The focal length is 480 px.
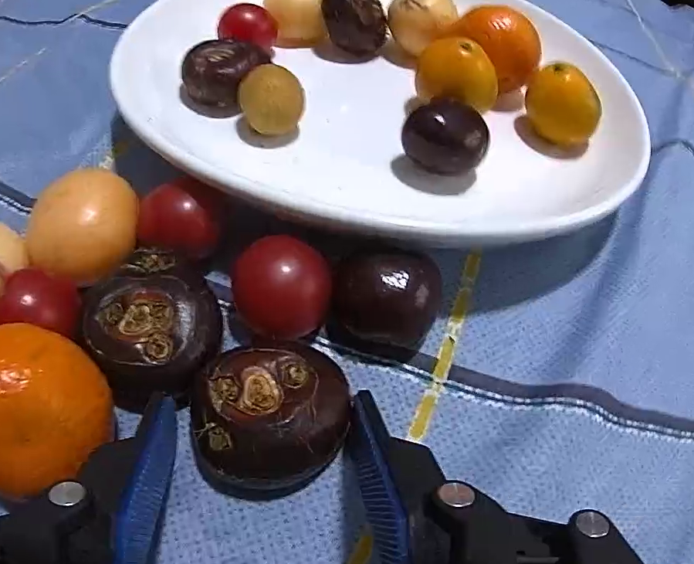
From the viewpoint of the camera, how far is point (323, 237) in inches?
5.72

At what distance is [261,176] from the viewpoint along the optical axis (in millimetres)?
173

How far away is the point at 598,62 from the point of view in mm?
220

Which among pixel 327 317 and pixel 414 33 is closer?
pixel 327 317

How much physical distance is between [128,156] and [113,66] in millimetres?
42

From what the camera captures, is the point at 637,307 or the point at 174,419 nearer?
the point at 174,419

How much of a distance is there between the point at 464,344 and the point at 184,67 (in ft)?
0.535

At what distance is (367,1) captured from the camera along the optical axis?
21.5 centimetres

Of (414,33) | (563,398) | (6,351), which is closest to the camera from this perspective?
(6,351)

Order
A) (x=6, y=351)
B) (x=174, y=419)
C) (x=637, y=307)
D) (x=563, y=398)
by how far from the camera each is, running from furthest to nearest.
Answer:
1. (x=637, y=307)
2. (x=563, y=398)
3. (x=174, y=419)
4. (x=6, y=351)

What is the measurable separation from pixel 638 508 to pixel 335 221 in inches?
5.09

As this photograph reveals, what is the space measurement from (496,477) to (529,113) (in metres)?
0.160

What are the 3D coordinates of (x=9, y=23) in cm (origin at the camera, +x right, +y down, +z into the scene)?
(-28.9, -23.7, 29.9)

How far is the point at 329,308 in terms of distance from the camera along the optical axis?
0.478ft

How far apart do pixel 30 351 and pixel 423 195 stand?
0.458 ft

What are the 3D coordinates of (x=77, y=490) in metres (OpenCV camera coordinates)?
(-0.047, 0.038, 0.070)

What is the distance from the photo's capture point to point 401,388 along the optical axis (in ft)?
0.448

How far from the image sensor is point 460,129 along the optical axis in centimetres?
16.3

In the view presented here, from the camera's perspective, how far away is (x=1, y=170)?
0.589 feet

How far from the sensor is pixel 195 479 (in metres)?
0.114

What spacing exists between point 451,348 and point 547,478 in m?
0.051

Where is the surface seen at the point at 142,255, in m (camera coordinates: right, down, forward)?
(-0.061, -0.008, 0.132)

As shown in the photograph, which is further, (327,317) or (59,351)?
(327,317)
